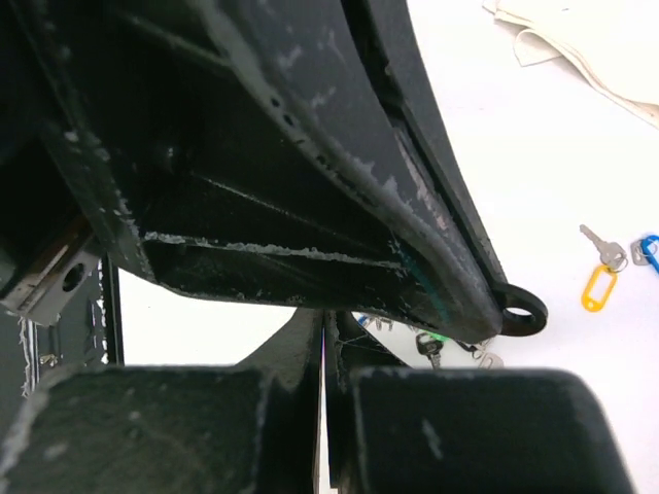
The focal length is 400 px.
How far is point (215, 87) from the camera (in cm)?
5.6
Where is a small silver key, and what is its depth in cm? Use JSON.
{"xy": [612, 254], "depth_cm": 39.4}
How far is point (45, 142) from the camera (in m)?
0.051
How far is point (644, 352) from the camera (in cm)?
38.4
